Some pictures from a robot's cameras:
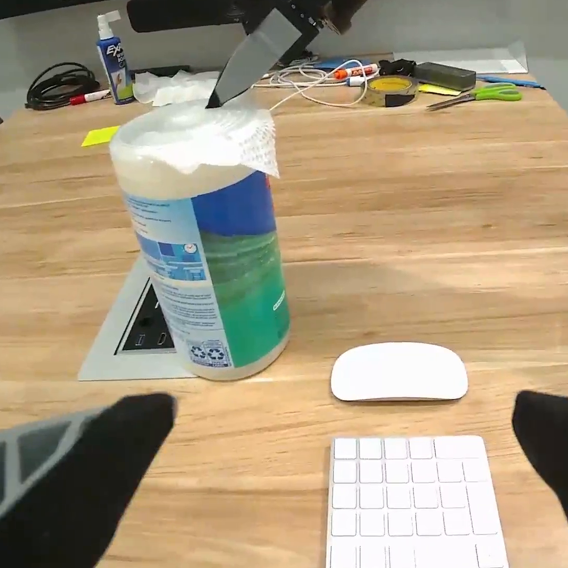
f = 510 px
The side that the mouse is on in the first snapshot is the right.
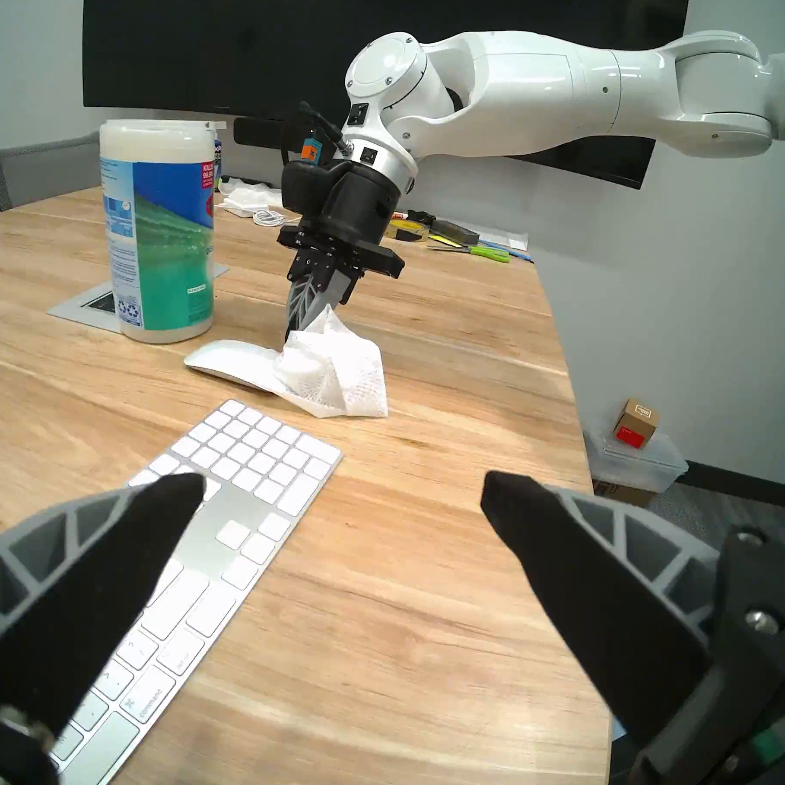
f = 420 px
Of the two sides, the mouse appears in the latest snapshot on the left.
